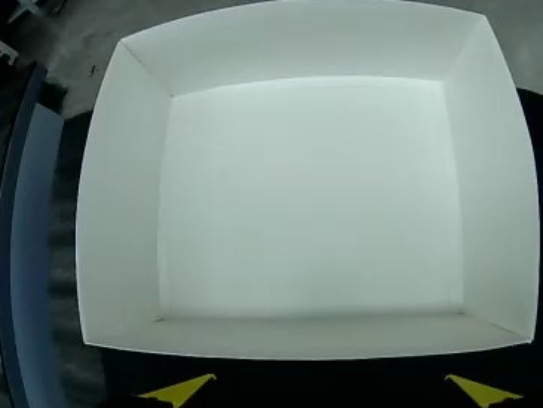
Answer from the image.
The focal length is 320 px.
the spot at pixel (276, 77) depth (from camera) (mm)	386
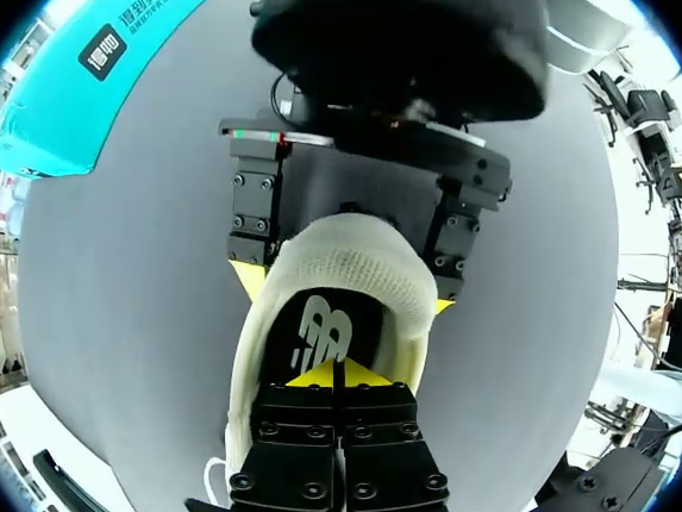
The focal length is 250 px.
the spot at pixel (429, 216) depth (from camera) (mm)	178
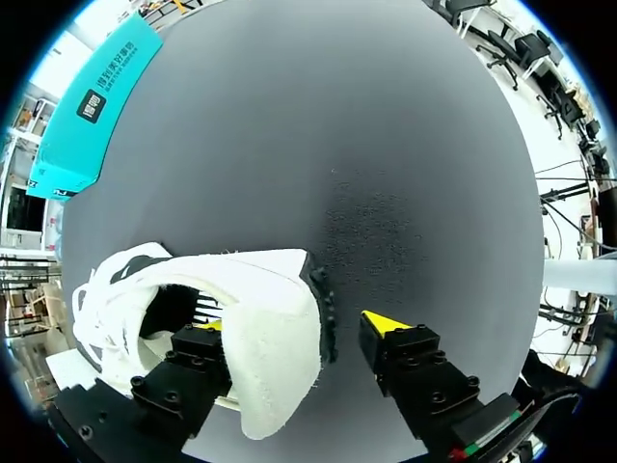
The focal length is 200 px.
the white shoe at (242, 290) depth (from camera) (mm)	78
